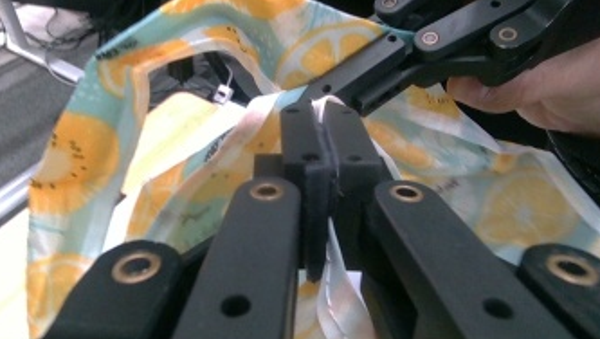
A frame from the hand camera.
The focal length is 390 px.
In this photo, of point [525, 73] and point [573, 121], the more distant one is point [573, 121].
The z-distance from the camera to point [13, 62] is 1.551m.
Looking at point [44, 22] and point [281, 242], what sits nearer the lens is point [281, 242].
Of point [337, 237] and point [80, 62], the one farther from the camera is point [80, 62].
